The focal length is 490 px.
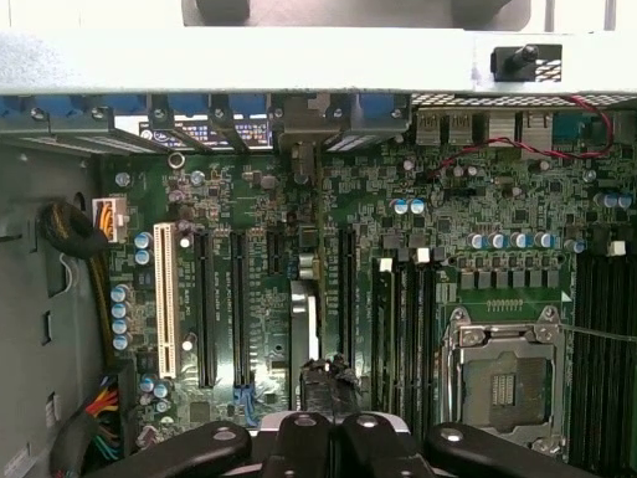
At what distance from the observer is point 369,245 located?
0.284 metres

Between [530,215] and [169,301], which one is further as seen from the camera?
[530,215]

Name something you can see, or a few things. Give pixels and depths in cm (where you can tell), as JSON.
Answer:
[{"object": "gpu", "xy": [304, 320]}, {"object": "motherboard", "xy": [466, 215], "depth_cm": 28.7}]

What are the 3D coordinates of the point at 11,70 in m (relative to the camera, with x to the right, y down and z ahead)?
(-0.078, -0.043, 0.120)

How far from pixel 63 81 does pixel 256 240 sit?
0.165 m

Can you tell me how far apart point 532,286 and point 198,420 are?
8.33 inches

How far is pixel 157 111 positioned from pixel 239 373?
0.172 meters

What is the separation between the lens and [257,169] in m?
0.276

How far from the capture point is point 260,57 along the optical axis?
0.409ft

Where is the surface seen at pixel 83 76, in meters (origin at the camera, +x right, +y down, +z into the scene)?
(-0.060, -0.042, 0.122)

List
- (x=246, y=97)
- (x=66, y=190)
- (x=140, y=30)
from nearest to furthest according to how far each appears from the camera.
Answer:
1. (x=140, y=30)
2. (x=246, y=97)
3. (x=66, y=190)

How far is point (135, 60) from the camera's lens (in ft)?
0.402

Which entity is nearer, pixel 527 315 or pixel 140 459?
pixel 140 459

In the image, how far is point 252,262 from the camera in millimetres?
280

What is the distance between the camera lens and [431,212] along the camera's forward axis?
0.286 metres

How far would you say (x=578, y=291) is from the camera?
11.68 inches

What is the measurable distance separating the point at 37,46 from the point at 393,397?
252 mm

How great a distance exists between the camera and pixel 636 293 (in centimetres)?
29.8
